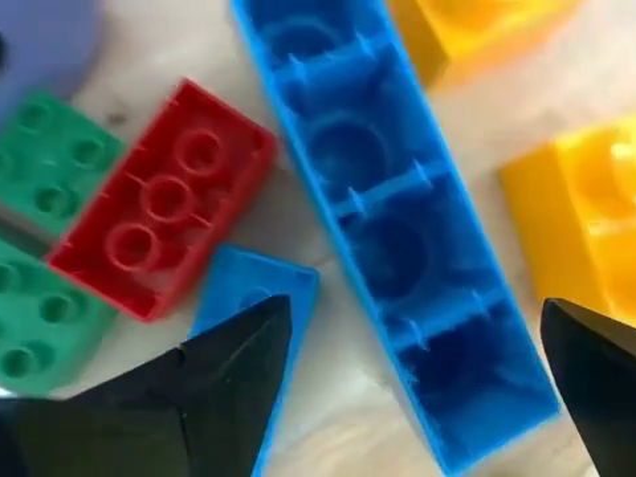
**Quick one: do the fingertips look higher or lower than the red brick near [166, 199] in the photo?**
Lower.

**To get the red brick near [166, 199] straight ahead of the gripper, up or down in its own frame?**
Up.

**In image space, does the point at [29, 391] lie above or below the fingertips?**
Below.

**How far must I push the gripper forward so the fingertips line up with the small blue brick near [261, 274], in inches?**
1.0 inches.

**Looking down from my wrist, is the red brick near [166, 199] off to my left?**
Yes.

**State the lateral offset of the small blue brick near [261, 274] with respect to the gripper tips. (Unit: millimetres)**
Left by 47 millimetres.

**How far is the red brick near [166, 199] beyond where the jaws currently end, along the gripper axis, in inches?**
1.0 inches.

